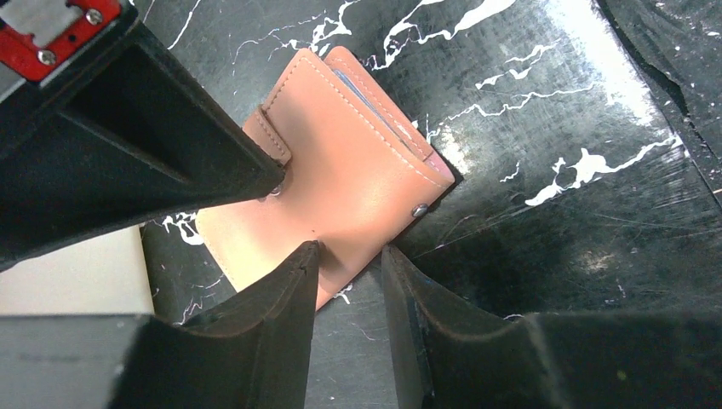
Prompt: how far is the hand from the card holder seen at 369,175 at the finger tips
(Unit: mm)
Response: 35 mm

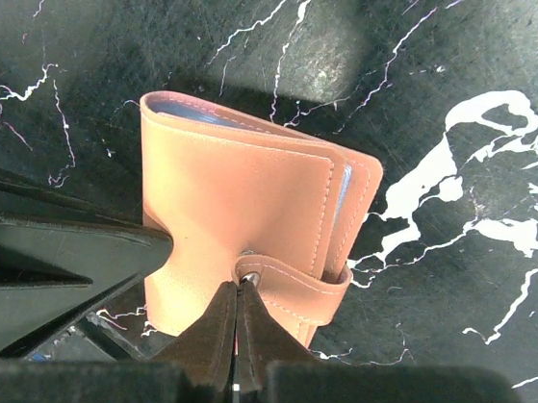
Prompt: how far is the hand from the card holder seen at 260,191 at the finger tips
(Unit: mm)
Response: 37 mm

